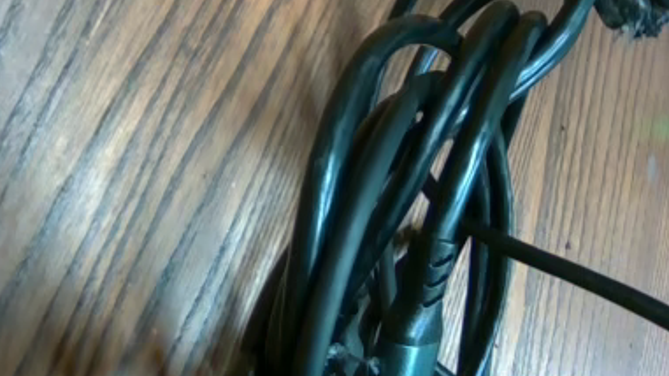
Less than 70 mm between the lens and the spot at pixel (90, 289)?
Nope.
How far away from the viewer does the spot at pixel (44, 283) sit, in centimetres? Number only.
12.0
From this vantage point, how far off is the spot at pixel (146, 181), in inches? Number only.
5.3
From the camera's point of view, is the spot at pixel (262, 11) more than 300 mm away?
Nope.
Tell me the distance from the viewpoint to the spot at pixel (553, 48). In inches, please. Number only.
4.1
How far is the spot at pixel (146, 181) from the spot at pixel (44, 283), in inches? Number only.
1.3
